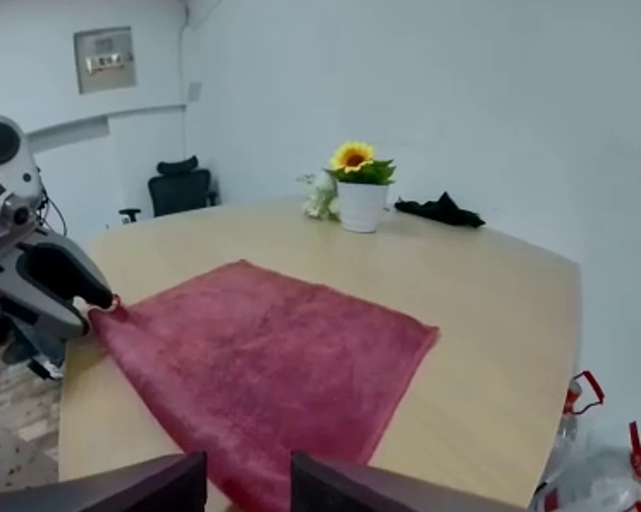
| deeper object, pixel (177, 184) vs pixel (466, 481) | pixel (177, 184) |
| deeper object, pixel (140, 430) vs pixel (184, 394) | pixel (184, 394) |
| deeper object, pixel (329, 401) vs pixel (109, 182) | pixel (109, 182) |
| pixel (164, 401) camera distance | 12.8 cm |
